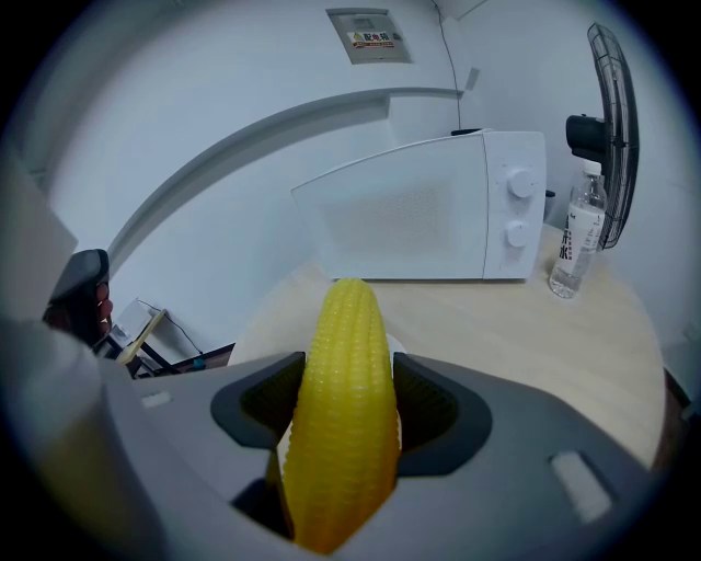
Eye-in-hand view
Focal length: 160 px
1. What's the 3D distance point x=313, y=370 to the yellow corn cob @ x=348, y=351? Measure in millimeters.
21 mm.
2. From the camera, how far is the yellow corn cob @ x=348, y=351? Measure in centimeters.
7.7 cm.
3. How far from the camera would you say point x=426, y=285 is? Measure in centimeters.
32.6 cm.
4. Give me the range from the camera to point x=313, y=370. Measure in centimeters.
7.5 cm.
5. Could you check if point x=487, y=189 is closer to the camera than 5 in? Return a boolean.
False
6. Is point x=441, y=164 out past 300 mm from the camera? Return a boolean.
False
